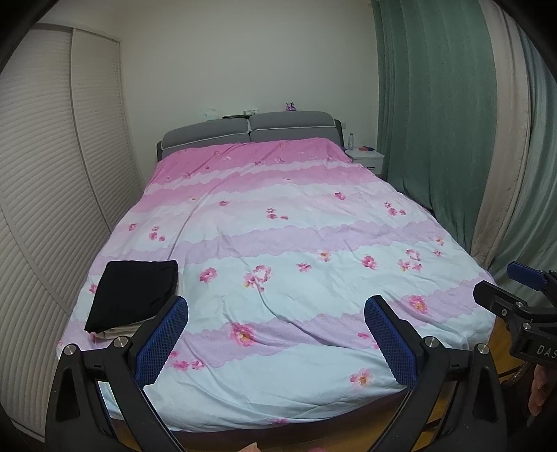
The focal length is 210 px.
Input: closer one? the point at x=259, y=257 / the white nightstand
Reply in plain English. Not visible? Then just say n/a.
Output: It's the point at x=259, y=257.
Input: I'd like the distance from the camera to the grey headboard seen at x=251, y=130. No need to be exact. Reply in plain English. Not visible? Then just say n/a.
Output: Roughly 188 cm.
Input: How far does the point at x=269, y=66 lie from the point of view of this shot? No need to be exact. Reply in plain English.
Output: The point at x=269, y=66 sits about 171 cm away.
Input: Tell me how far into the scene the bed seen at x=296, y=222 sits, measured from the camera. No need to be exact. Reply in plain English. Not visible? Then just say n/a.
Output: That's 86 cm.
